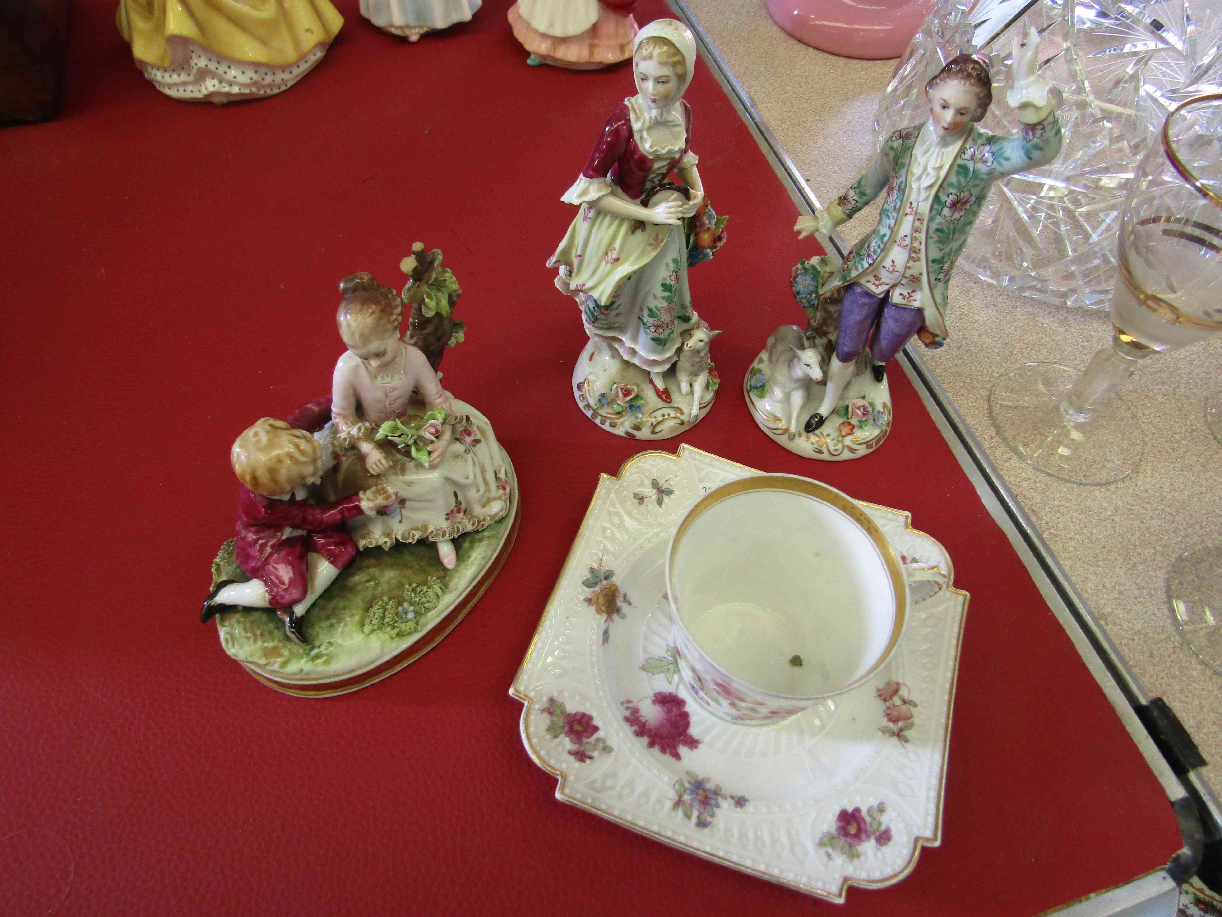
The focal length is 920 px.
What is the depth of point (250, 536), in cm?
31.1
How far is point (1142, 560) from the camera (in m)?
0.41
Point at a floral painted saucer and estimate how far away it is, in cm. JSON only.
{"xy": [715, 765], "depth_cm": 30.1}
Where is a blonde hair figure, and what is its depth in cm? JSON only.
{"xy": [639, 247], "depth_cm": 34.3}
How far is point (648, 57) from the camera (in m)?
0.29
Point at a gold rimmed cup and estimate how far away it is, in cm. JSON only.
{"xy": [781, 597], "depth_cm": 32.0}
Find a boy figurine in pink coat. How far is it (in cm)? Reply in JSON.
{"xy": [287, 521], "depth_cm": 30.8}
